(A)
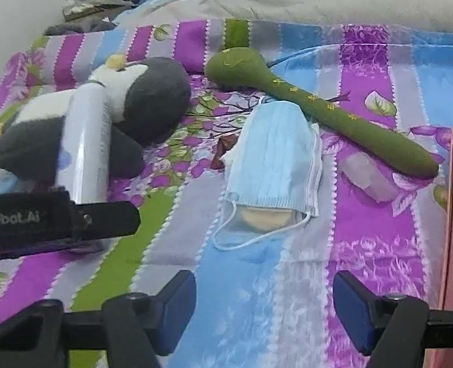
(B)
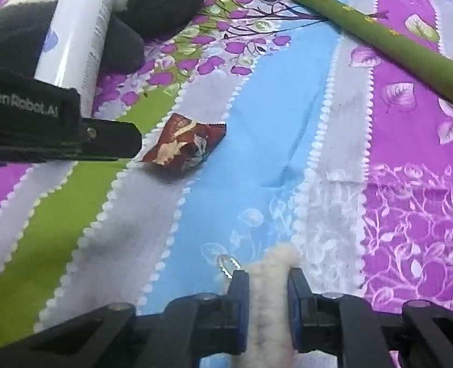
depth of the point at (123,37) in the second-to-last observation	31 inches
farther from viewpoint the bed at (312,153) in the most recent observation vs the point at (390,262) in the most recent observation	The bed at (312,153) in the most recent observation
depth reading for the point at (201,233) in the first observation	15 inches
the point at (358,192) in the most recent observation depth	9 inches
